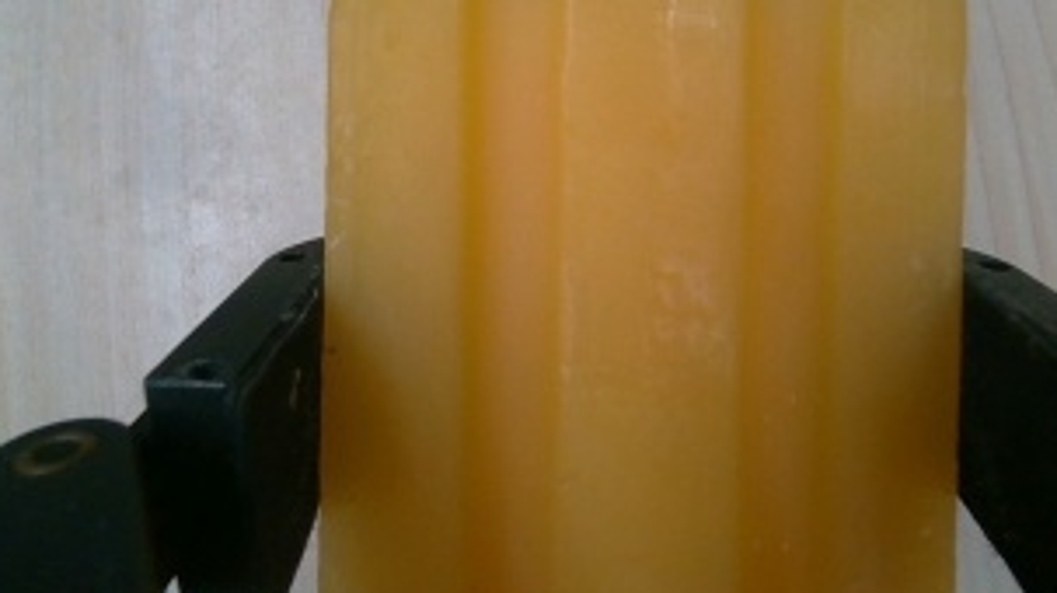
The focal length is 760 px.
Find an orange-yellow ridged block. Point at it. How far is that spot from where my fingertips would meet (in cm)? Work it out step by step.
Where the fingertips would meet: at (613, 267), depth ≈ 11.2 cm
Orange-yellow ridged block: at (650, 99), depth ≈ 7.8 cm
Forward = object depth - fingertip depth = 7.8 - 11.2 = -3.4 cm
Right of the fingertips ≈ 0.1 cm
Down from the fingertips ≈ -1.9 cm
Total distance = sqrt(forward^2 + right^2 + down^2) = sqrt((-3.4)^2 + 0.1^2 + (-1.9)^2) = 3.9 cm
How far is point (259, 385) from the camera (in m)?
0.068
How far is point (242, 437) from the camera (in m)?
0.065
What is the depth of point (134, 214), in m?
0.181
